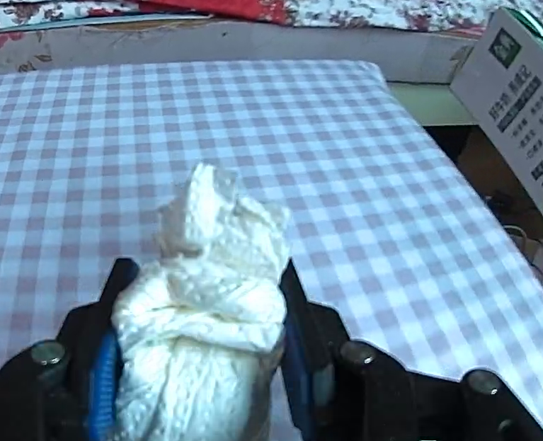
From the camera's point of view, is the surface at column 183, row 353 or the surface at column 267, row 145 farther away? surface at column 267, row 145
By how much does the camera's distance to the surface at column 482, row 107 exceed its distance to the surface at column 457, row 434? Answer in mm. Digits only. 111
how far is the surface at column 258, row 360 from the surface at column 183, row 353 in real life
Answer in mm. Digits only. 17
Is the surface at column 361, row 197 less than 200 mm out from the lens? No.
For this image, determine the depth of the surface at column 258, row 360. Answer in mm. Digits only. 92
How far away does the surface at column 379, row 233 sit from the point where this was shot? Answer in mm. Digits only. 335
